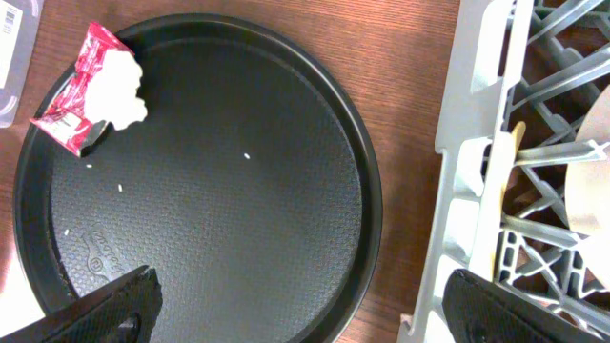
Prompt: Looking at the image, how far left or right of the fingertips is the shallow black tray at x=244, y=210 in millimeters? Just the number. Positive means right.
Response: -56

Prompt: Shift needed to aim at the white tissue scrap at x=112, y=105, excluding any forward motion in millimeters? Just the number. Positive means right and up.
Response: -177, 8

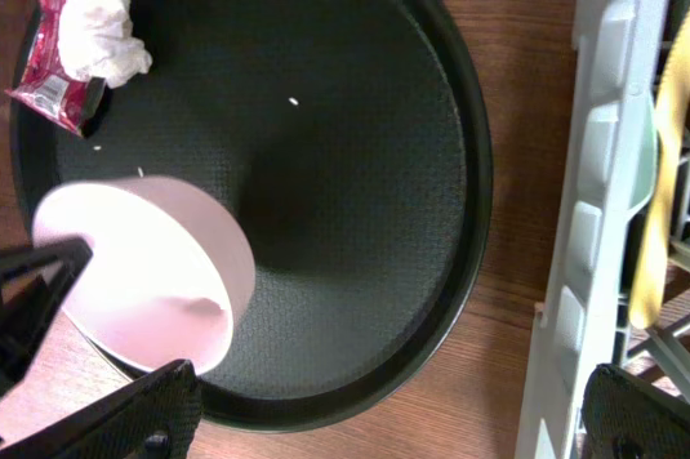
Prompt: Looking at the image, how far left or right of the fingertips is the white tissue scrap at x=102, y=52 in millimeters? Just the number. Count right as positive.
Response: -192

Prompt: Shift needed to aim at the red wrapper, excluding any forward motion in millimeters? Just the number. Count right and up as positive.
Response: -238, 34

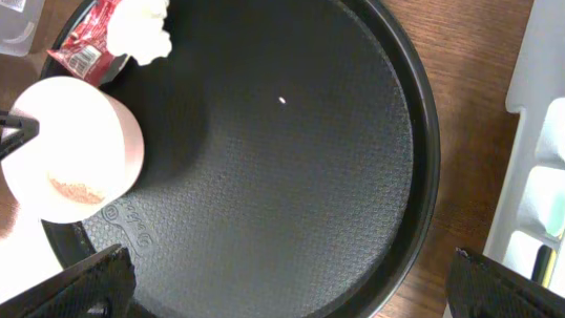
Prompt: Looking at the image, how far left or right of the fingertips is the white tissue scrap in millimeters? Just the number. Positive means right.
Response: -128

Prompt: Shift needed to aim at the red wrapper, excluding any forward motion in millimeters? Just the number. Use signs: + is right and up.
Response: -186, 14

